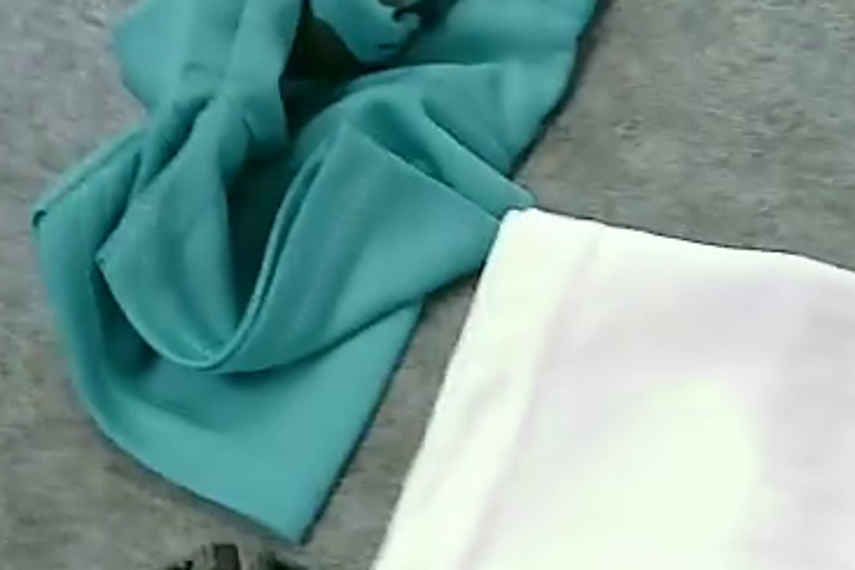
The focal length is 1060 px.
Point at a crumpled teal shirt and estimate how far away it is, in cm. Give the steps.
Pixel: (314, 199)
Edge pixels: (125, 18), (504, 212)
Size in pixels = sqrt((504 - 125)^2 + (212 - 18)^2) = 426 px
Physical size ≈ 10.8 cm
Depth = focal length * physical size / size in pixels = 1060 * 10.8 / 426 = 26.9 cm
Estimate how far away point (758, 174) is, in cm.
25.3
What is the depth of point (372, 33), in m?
0.248
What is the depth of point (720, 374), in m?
0.230
